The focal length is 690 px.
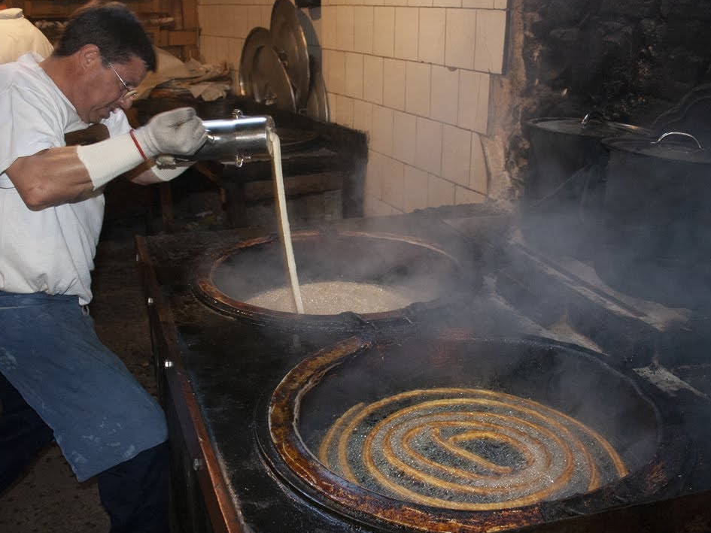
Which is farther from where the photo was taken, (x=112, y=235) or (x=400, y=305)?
(x=112, y=235)

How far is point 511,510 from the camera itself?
131 cm

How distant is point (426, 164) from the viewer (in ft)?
12.7

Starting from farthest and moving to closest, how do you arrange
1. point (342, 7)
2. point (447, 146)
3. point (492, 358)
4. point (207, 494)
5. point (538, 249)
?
point (342, 7) > point (447, 146) > point (538, 249) > point (492, 358) > point (207, 494)

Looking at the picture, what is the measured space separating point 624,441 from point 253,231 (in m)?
1.83

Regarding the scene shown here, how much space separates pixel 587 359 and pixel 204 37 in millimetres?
7304

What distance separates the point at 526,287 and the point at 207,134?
1.13 m

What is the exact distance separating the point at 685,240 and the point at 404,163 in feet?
7.78

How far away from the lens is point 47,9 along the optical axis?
26.2 ft

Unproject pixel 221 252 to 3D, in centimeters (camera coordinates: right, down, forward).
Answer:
(-53, -6, 274)

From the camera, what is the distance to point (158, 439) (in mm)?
2137

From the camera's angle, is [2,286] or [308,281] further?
[308,281]

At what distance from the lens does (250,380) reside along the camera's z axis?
1.86 metres

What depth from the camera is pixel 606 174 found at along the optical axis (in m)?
2.22

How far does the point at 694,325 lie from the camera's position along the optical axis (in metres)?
1.89

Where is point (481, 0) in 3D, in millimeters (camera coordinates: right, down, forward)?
(577, -1225, 3185)

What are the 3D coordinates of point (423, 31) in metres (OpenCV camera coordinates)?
(0.37, -1.27, 3.74)

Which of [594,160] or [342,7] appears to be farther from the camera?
[342,7]

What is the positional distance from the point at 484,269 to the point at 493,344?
1.85 feet

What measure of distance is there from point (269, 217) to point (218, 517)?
3.73 meters

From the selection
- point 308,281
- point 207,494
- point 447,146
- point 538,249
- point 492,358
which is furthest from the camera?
point 447,146

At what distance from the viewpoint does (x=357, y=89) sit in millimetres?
4654

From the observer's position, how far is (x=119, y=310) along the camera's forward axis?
16.2ft
